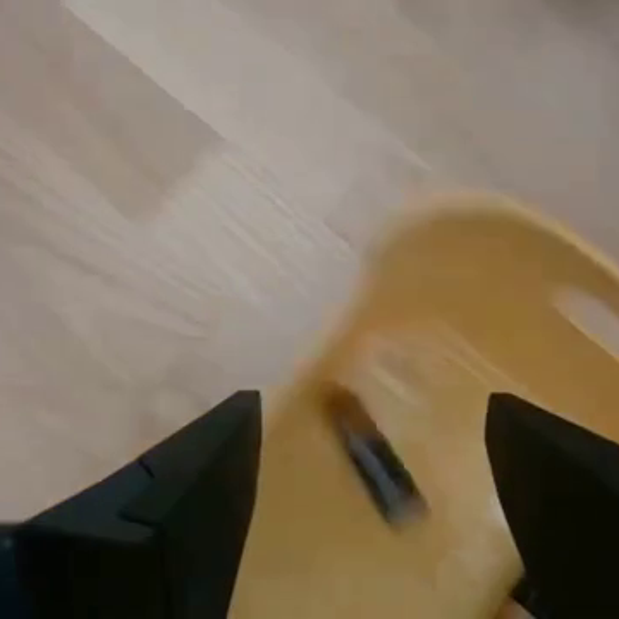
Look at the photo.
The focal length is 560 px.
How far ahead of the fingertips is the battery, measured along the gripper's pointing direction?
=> 7.0 centimeters ahead.
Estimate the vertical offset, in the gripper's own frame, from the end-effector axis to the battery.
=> 6.4 centimeters down in the tool frame.
